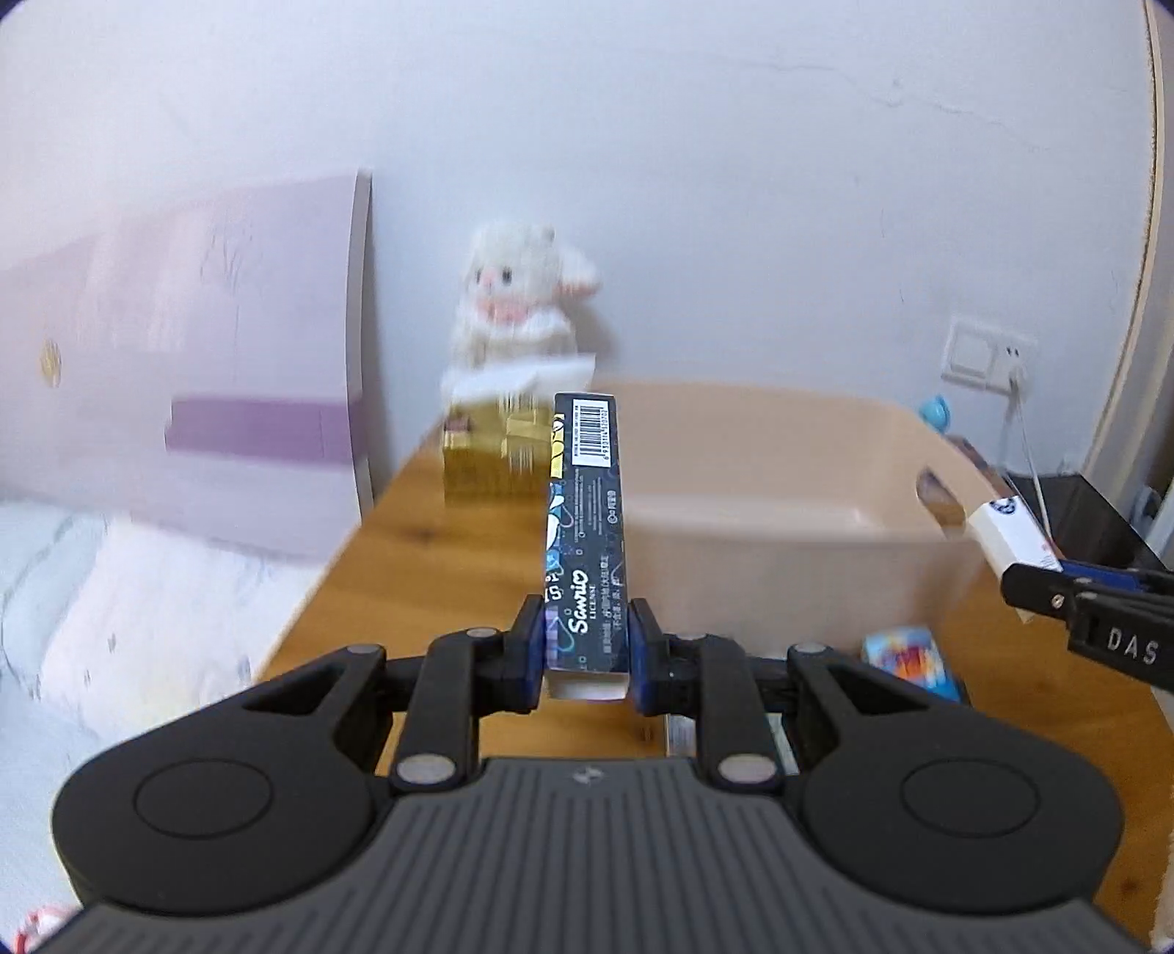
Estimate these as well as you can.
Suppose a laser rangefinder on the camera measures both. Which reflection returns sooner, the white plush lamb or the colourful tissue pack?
The colourful tissue pack.
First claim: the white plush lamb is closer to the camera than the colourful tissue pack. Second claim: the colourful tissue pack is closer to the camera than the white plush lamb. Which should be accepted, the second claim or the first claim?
The second claim.
